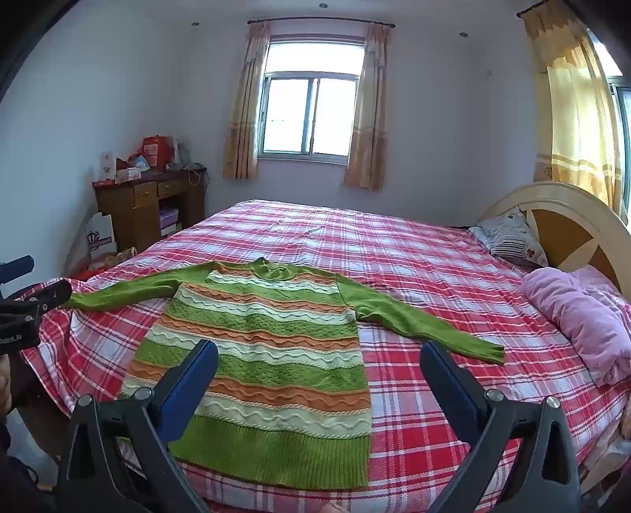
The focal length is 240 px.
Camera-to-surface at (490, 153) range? Roughly 1.55 metres.
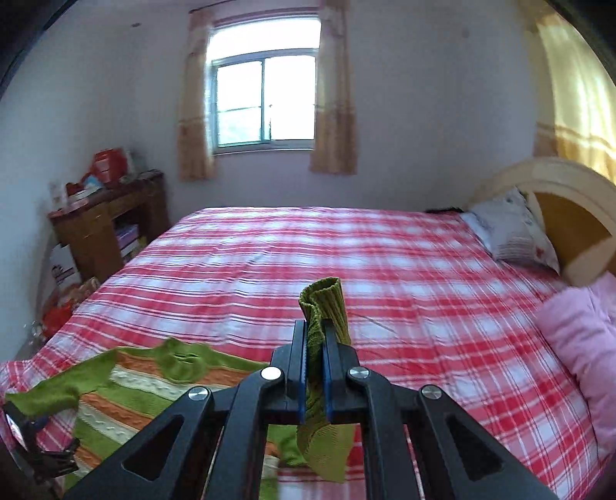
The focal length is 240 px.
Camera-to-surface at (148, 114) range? Roughly 1.58 metres.
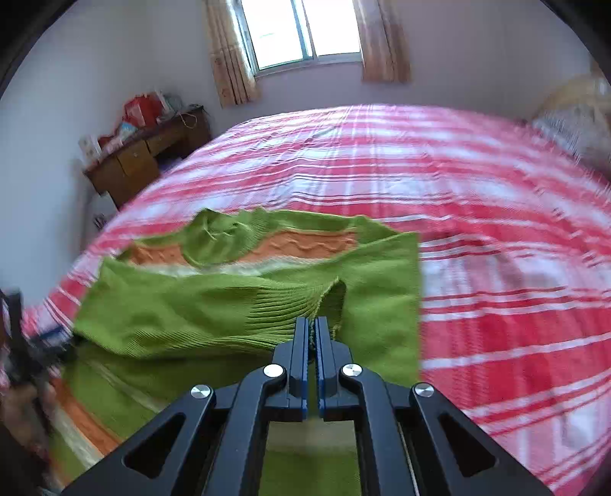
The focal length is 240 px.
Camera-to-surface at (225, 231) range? Roughly 0.28 metres.
